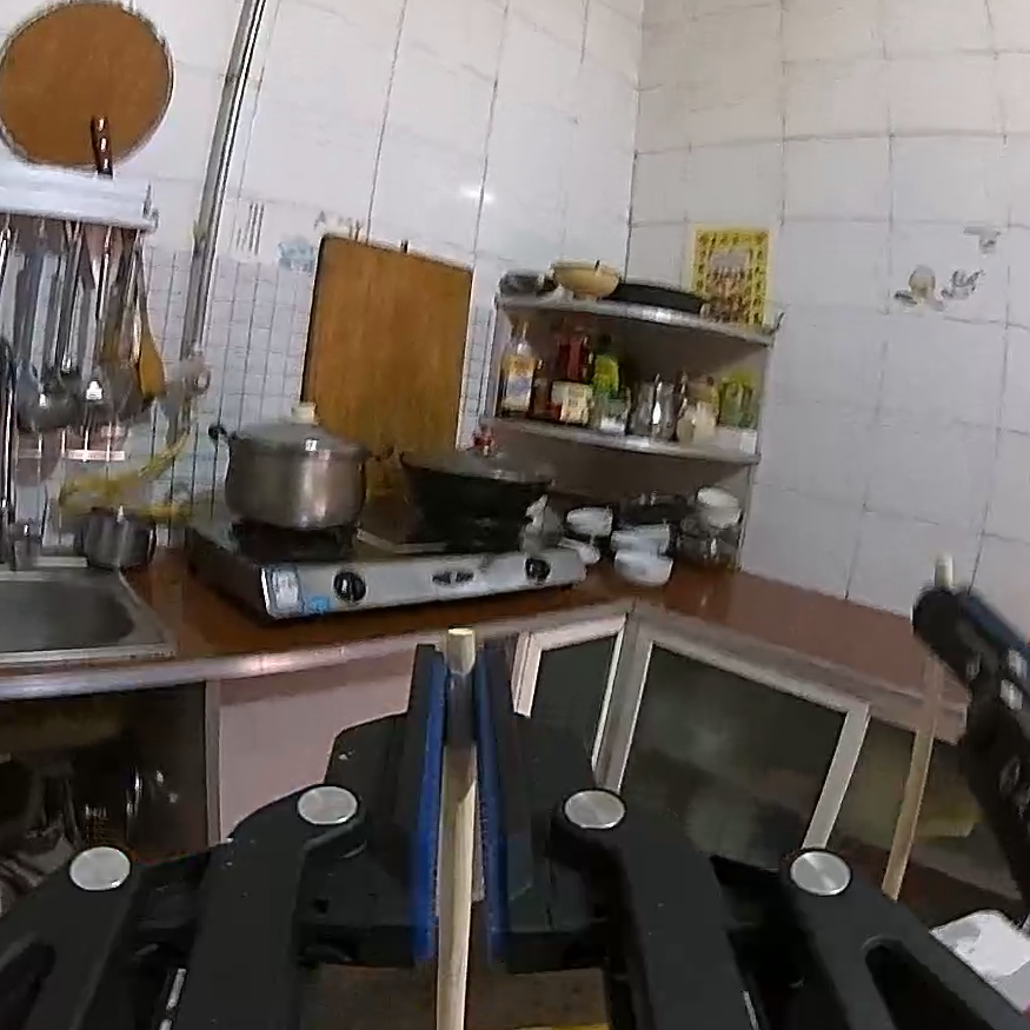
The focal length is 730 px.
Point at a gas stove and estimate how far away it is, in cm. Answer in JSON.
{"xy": [291, 575], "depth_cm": 104.8}
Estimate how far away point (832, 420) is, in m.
1.704
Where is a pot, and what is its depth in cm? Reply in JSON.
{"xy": [297, 474], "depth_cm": 115.7}
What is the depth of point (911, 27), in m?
1.402
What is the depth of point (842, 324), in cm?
167.2
